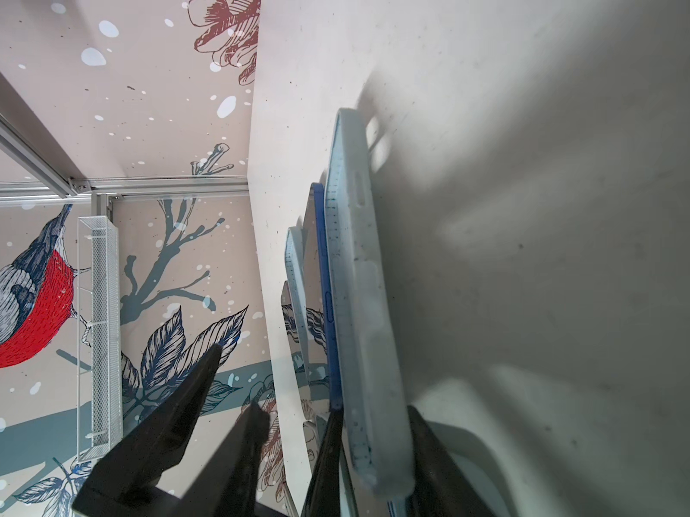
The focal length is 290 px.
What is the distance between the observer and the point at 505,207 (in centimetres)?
8.6

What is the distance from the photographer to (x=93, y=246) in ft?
2.050

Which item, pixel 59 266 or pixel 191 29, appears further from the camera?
pixel 59 266

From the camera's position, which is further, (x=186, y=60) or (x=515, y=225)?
(x=186, y=60)

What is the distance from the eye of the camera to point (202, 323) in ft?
2.363

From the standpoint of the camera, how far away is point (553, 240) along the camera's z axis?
0.076m

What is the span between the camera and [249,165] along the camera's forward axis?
0.708m

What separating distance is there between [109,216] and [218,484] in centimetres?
84.1

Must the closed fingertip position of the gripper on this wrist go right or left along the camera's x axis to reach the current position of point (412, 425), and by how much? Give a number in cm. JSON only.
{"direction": "right", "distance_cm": 2.6}

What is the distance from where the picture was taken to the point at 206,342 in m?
0.714

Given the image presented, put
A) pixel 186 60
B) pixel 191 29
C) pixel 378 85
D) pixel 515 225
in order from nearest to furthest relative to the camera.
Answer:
pixel 515 225, pixel 378 85, pixel 191 29, pixel 186 60

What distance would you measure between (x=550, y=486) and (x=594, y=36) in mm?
105

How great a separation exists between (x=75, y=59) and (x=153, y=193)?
350 millimetres

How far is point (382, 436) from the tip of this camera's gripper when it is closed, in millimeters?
19

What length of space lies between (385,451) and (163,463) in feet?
0.493

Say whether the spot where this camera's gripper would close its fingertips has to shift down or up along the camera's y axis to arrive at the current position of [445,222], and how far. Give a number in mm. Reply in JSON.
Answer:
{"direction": "up", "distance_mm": 62}

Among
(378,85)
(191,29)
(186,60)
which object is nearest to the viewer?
(378,85)

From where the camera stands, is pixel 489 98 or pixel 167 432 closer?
pixel 489 98

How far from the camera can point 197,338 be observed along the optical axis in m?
0.709

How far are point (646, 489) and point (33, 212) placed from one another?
3.241 ft

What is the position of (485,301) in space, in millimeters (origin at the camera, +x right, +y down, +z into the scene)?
(45, 13, 97)

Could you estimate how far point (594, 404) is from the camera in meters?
0.072

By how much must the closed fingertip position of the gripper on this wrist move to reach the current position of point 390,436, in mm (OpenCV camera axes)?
(19, -1, -9)

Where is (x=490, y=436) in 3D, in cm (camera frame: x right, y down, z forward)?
(4.9, 5.6, 10.2)

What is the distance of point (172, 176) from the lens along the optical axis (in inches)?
28.69

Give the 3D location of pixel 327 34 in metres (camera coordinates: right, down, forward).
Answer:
(-0.011, -0.133, 0.182)

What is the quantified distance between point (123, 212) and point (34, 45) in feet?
1.278
